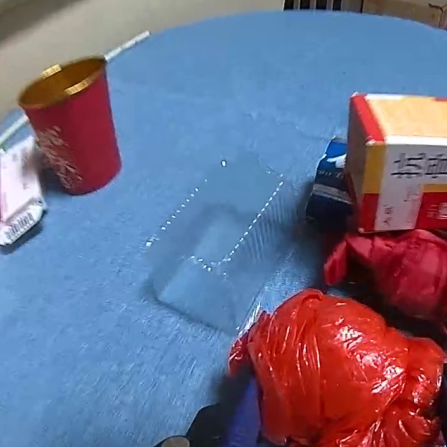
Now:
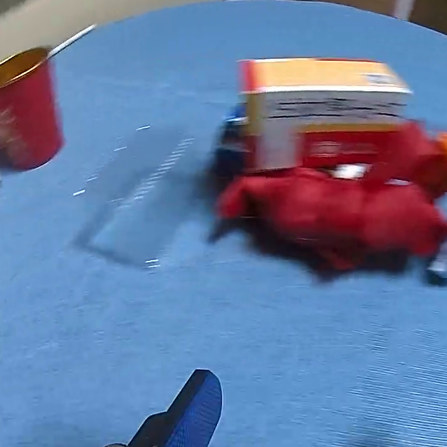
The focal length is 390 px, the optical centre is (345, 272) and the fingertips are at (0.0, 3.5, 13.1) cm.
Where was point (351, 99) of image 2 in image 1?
out of view
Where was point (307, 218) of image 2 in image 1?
[429, 292]
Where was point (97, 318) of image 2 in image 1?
[172, 392]
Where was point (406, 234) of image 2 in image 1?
out of view
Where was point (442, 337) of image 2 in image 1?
out of view
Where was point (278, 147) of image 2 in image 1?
[395, 207]
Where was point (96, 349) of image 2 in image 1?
[170, 429]
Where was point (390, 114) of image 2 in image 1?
out of view
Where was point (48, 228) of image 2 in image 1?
[107, 272]
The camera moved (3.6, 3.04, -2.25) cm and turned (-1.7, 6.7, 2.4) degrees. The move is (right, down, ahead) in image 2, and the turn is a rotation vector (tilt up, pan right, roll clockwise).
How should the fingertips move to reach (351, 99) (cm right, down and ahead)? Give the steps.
Same point in image 1: out of view, so can't triangulate
Depth ≈ 18.4 cm
Right of the camera ≈ 0.3 cm
Down from the camera ≈ -8.8 cm
Offset = (right, down, depth) - fingertips = (0.3, -8.8, 18.4) - (0.0, 3.5, 13.1) = (0.3, -12.3, 5.3) cm
Between the fingers? no
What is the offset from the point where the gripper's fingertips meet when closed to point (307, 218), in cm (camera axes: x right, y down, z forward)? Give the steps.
Same point in image 1: (429, 292)
Lens distortion: small
With the camera's turn undone = (429, 292) rotated by (1.7, -6.7, -2.4) degrees = (383, 278)
Disparity in x = 383 - 307 = 76 px
Pixels from centre = 383 - 345 = 38 px
Depth = (focal length × move right - pixels from centre × move ahead) / disparity = (390 × 3.6 - 38 × (-2.25)) / 76 = (1404 - (-85.5)) / 76 = 1489.5 / 76 = 19.6 cm
Right of the camera = (x - centre x) × depth / focal length = (307 - 345) × 19.6 / 390 = -1.9 cm
Down from the camera = (y - centre y) × depth / focal length = (218 - 272) × 19.6 / 390 = -2.7 cm
Offset = (right, down, depth) - fingertips = (-1.9, -2.7, 19.6) - (0.0, 3.5, 13.1) = (-1.9, -6.2, 6.5) cm
Between the fingers? no
